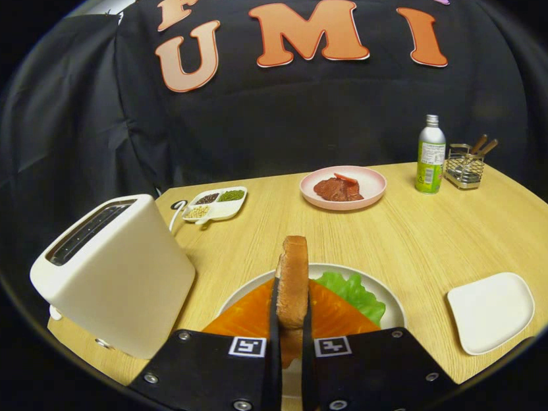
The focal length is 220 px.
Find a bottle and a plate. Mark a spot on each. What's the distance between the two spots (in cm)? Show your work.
Bottle: pixel (431, 143), depth ≈ 38.6 cm
Plate: pixel (369, 177), depth ≈ 54.5 cm
Gap across the image ≈ 12.4 cm
Depth gap = 54.5 - 38.6 = 15.9 cm
Total distance = sqrt(gap across the image^2 + depth gap^2) = sqrt(12.4^2 + 15.9^2) = 20.2 cm
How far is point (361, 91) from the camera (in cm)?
61.4
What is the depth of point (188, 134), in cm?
80.3
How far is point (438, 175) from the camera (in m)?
0.416
